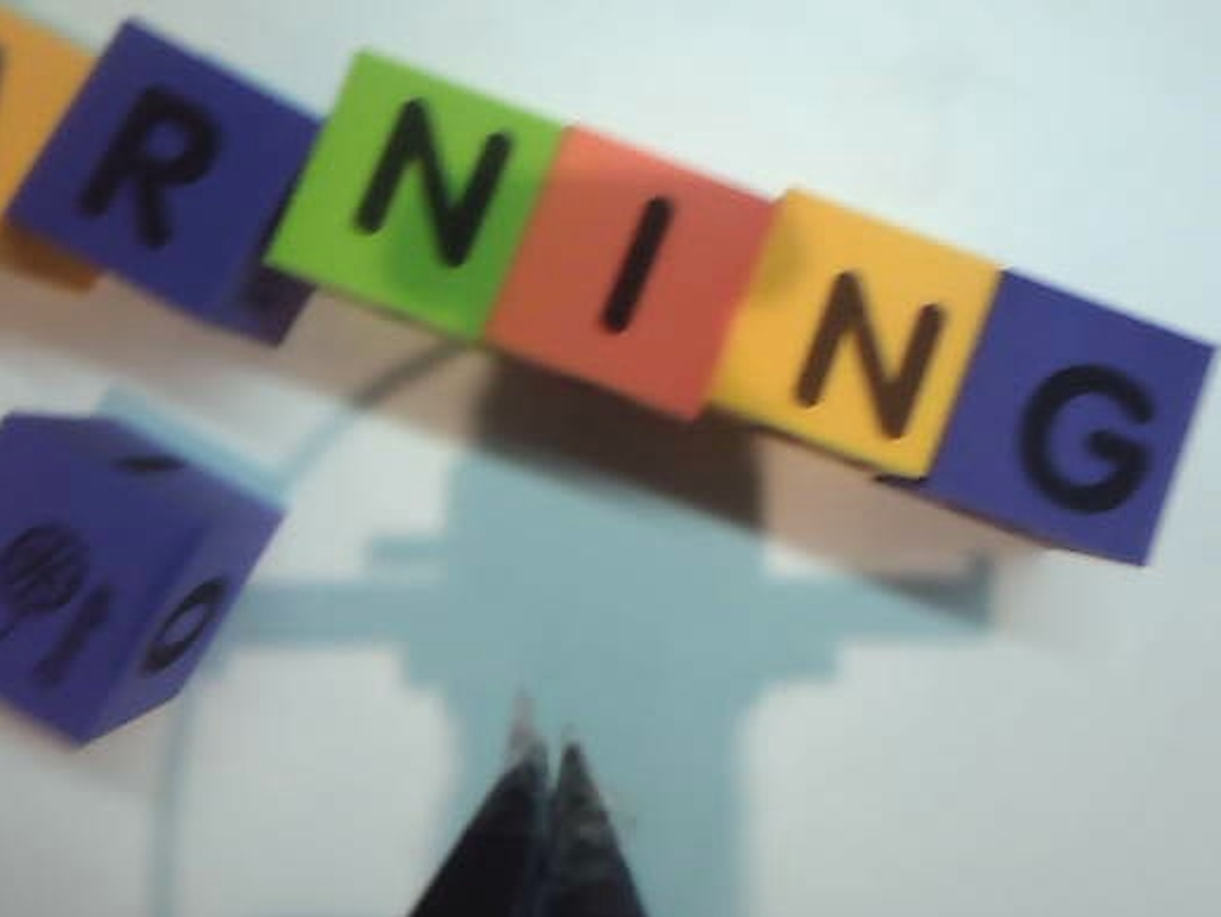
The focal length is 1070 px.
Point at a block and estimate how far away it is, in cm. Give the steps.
Location: (78, 576)
Endpoints: (6, 699), (153, 443)
Size in the image = √((153 − 6)² + (699 − 443)²) = 295 px
Real size ≈ 6.5 cm
Distance from the camera = focal length × real size ÷ size in the image = 1070 × 6.5 ÷ 295 = 23.6 cm
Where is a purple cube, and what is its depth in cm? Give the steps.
Location: (161, 180)
Endpoints: (141, 284), (249, 82)
Size in the image = √((249 − 141)² + (284 − 82)²) = 229 px
Real size ≈ 5.1 cm
Distance from the camera = focal length × real size ÷ size in the image = 1070 × 5.1 ÷ 229 = 23.8 cm
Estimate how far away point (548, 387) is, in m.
0.290
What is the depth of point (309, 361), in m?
0.289
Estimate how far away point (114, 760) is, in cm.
27.8
